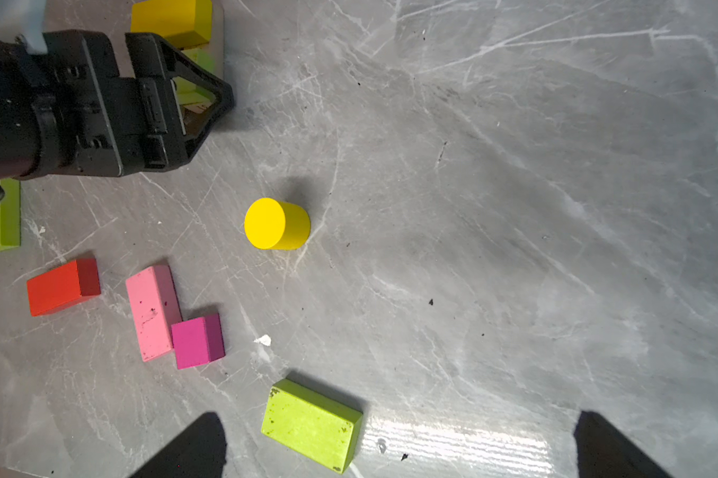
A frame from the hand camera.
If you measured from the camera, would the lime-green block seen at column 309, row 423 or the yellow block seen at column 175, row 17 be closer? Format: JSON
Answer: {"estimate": "lime-green block"}
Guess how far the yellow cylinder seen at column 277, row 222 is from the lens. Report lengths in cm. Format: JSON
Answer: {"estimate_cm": 22}
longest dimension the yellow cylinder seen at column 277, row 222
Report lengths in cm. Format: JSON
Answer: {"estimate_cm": 4}
